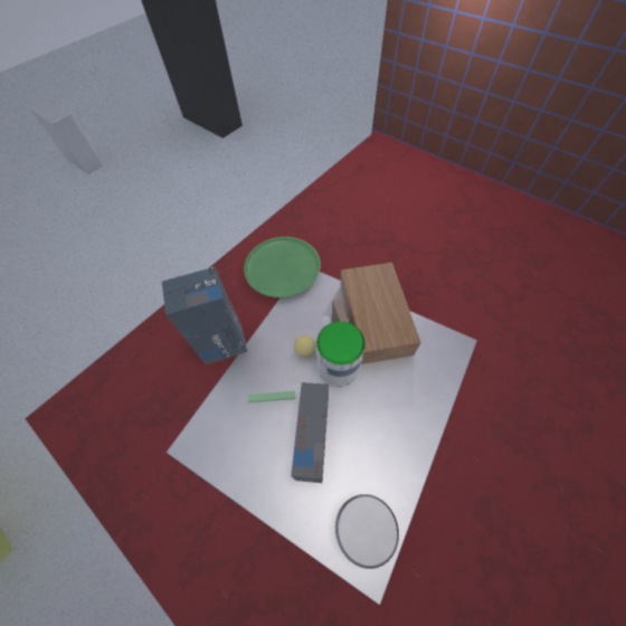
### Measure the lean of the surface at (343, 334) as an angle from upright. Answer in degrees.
90

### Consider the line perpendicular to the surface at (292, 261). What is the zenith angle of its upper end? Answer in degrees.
0

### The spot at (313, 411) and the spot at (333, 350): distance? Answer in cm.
9.4

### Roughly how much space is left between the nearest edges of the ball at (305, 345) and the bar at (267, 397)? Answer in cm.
6.2

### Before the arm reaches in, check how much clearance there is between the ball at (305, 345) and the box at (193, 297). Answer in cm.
8.7

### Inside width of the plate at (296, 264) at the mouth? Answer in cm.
15.4

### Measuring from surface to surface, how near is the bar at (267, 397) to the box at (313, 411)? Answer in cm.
1.5

